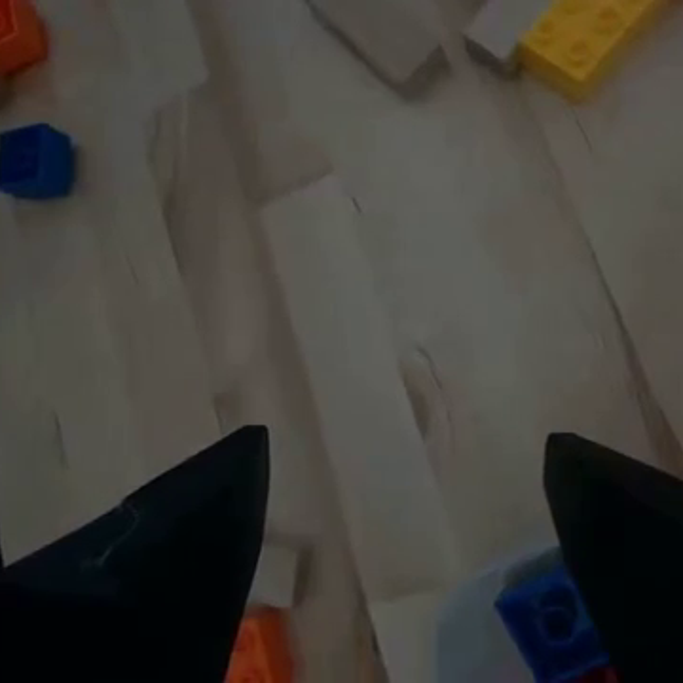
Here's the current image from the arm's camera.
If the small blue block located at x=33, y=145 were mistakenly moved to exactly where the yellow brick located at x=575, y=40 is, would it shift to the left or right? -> right
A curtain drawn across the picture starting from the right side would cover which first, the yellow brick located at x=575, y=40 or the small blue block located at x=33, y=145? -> the yellow brick
